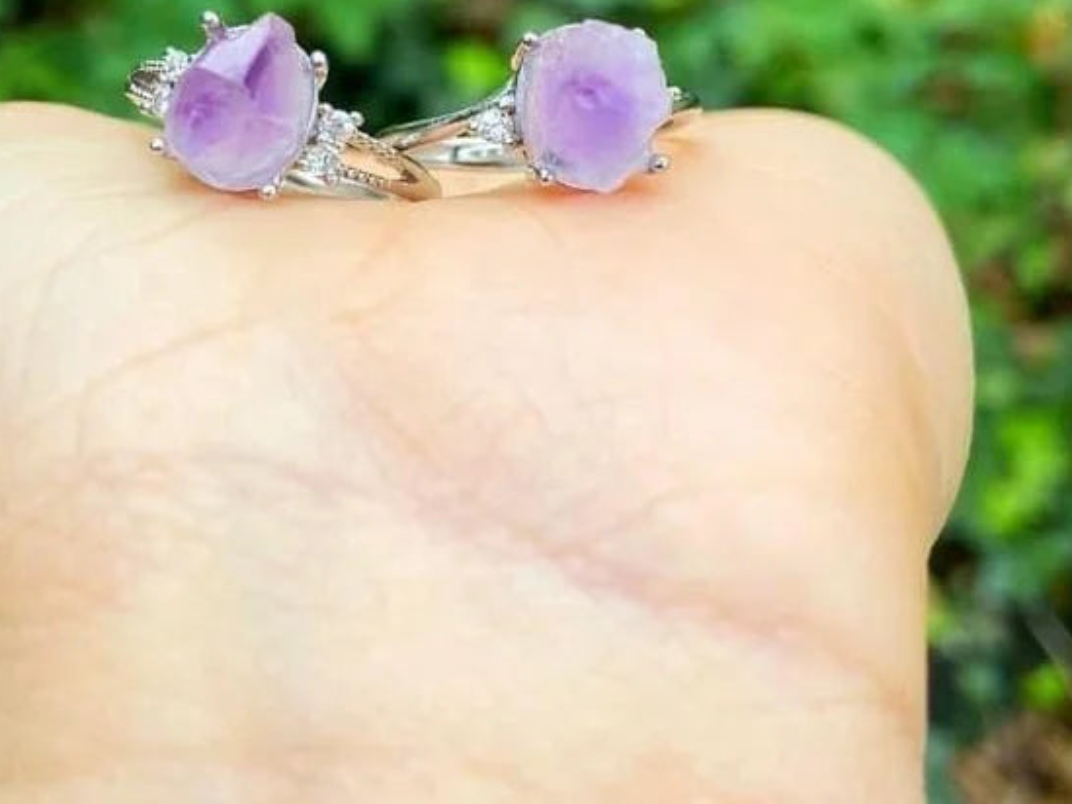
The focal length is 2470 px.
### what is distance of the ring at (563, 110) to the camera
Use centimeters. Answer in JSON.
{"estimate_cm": 13.2}

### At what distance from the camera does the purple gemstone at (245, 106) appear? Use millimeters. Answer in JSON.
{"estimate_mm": 129}

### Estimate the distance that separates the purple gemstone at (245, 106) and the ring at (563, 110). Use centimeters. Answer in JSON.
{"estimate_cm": 1.7}

